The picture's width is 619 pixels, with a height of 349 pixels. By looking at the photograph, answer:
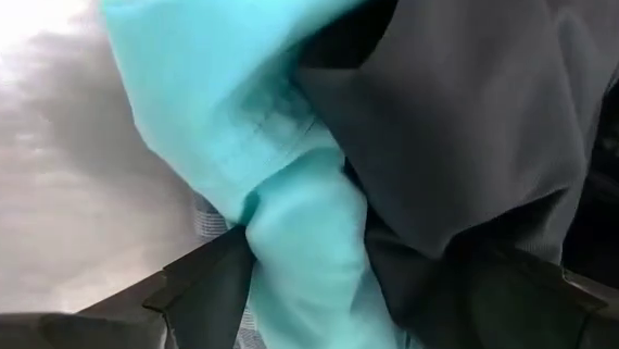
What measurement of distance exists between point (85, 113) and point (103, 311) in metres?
0.06

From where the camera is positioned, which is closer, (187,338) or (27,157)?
(187,338)

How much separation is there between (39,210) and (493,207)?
11.6 centimetres

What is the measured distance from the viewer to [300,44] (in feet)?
0.26

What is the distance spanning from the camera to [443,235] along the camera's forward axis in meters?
0.08

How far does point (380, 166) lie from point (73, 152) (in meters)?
0.08

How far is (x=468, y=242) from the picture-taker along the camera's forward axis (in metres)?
0.09

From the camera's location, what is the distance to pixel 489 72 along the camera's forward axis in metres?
0.07

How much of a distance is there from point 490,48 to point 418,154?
2.7 centimetres

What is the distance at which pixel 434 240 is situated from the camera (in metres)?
0.09

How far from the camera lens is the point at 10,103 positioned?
87 millimetres

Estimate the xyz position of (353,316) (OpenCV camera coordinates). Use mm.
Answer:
(13, 41, 99)

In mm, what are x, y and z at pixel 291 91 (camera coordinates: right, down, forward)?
(-4, -20, 88)

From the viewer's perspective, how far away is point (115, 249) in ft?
0.36

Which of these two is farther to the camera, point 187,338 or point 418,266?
point 418,266

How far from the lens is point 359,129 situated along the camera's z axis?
0.08 meters

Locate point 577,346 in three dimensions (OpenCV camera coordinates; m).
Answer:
(0.046, 0.030, 0.058)

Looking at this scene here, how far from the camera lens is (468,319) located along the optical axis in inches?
3.50

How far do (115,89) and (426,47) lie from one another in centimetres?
8.7
